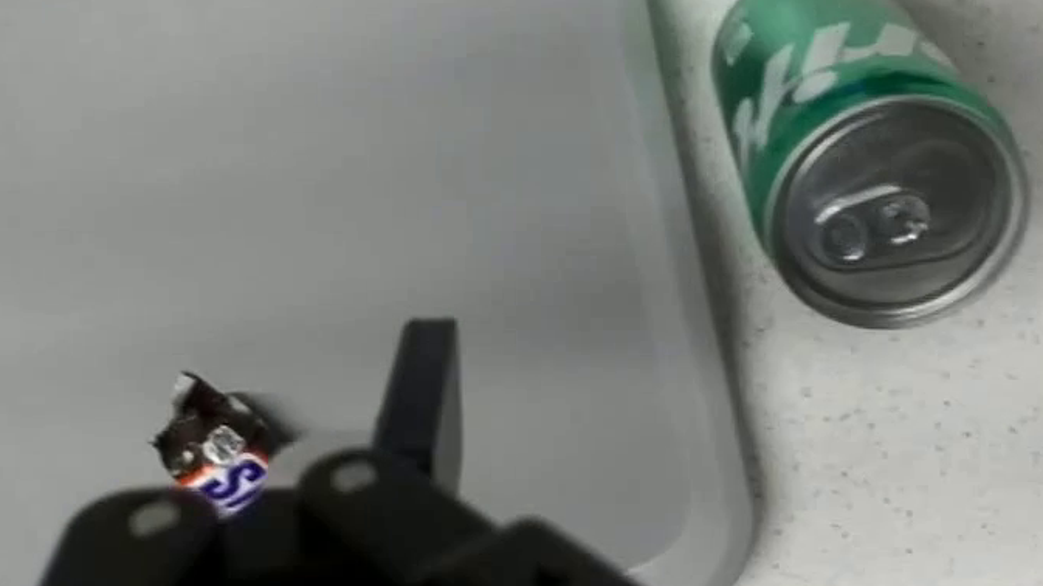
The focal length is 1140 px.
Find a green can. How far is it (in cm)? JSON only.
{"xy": [850, 134], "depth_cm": 22.0}
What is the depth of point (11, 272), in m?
0.362
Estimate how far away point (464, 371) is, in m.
0.370
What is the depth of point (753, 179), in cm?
24.1
